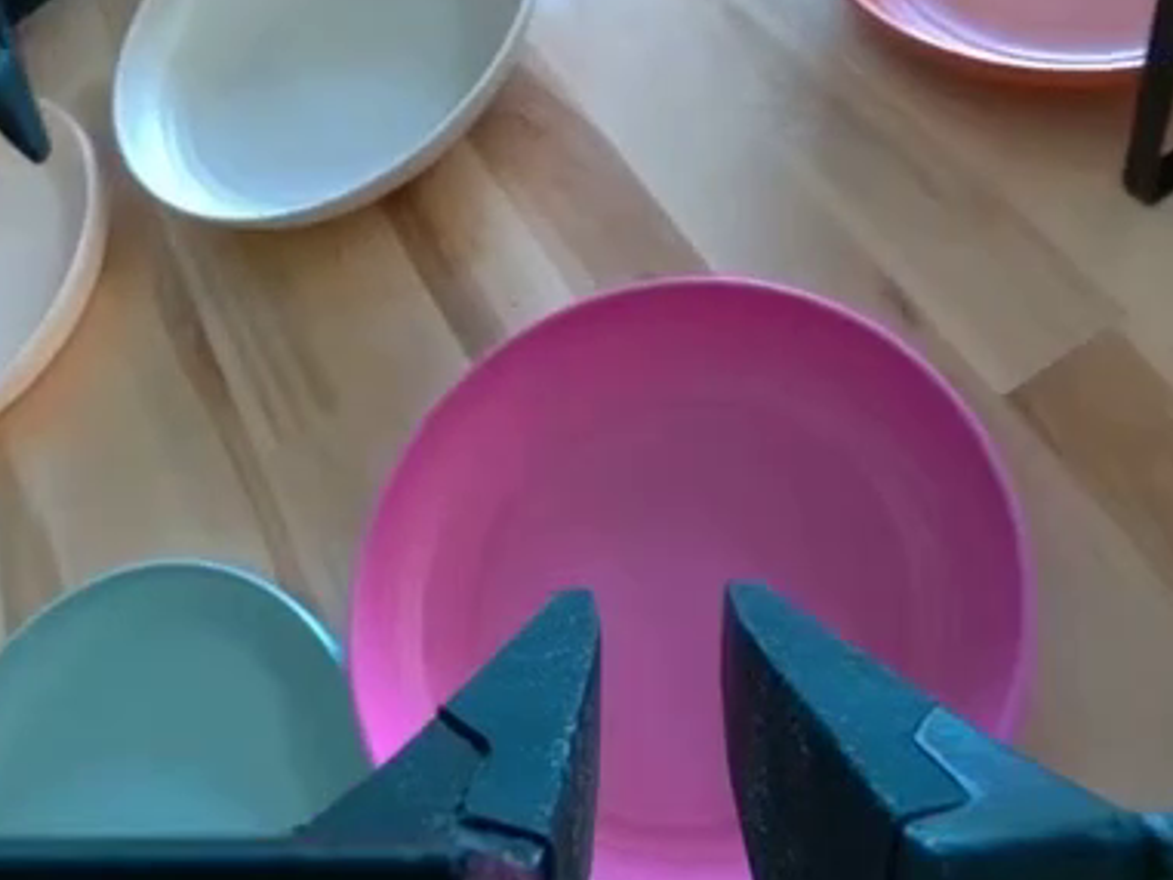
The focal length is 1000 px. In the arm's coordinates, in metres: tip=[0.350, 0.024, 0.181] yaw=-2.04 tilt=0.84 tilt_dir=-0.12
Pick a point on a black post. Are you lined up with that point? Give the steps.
Black post: pixel (1171, 38)
Spot straight below the gripper: (852, 789)
Error right in the picture ≈ 0.104 m
Error up in the picture ≈ 0.169 m
Picture right, in the arm's axes = (cos(yaw), sin(yaw)) = (cos(-2.04), sin(-2.04)) = (-0.452, -0.892)
Picture up, in the arm's axes = (-sin(yaw), cos(yaw)) = (0.892, -0.452)
Move = error right * picture right + error up * picture up = 0.104 * (-0.452, -0.892) + 0.169 * (0.892, -0.452) = (0.104, -0.169) m
Target = tip + move = (0.350, 0.024) + (0.104, -0.169) = (0.454, -0.145) m
Distance to move = sqrt(0.104^2 + (-0.169)^2) = 0.198 m
Lined up (within 0.02 m)? 0.198 >= 0.02, so no
